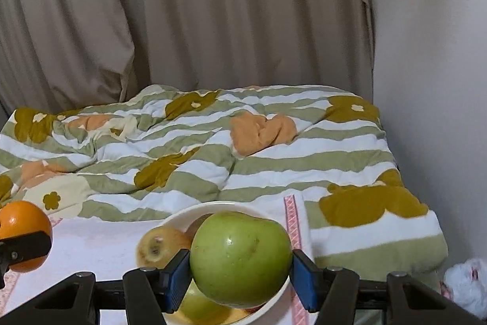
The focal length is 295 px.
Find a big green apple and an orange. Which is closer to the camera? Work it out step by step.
Big green apple: at (241, 258), depth ≈ 11.7 cm
Orange: at (23, 218), depth ≈ 17.8 cm
Comparison: 11.7 < 17.8
Closer: big green apple
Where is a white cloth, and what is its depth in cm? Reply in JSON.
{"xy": [97, 246], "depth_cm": 43.2}
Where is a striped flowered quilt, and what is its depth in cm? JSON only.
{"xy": [194, 155], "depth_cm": 86.1}
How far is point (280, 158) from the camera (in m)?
0.871
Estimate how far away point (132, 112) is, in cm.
120.7
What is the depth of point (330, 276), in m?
0.097
